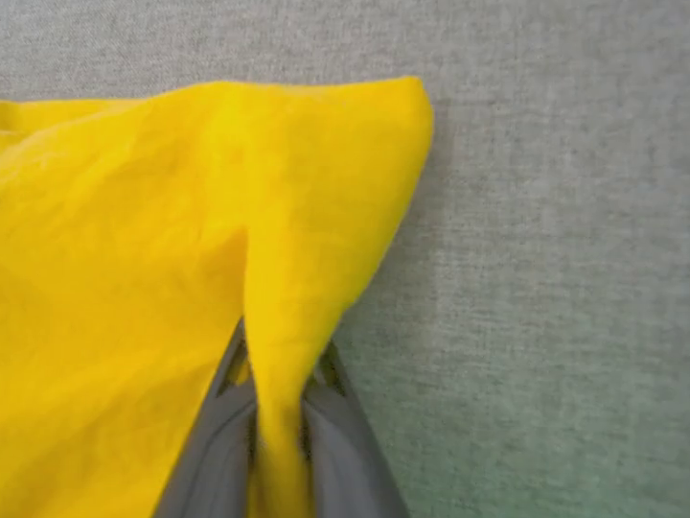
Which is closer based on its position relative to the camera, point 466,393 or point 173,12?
point 466,393

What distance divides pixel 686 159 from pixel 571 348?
4.4cm

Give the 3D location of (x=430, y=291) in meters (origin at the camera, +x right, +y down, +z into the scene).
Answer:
(0.018, 0.007, 0.107)

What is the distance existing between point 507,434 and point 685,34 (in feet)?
0.296

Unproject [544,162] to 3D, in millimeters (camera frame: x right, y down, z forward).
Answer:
(42, -21, 107)

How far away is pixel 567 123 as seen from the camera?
0.107 meters

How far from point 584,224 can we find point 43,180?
0.121 m

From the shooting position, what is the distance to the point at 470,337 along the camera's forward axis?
4.06 inches

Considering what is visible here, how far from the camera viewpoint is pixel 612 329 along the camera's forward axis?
3.84 inches

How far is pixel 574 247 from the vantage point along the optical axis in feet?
0.338

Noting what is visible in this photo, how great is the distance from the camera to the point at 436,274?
0.353 feet

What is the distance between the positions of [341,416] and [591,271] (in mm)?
61

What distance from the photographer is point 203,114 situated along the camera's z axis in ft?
0.337

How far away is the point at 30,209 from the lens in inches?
4.00

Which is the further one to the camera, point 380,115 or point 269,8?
point 269,8

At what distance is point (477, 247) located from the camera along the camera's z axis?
107 mm

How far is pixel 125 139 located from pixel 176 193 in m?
0.019

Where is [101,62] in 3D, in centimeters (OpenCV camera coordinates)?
(-7.6, -6.1, 13.8)

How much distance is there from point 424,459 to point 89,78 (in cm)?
14.2

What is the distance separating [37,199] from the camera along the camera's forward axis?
10.2 centimetres
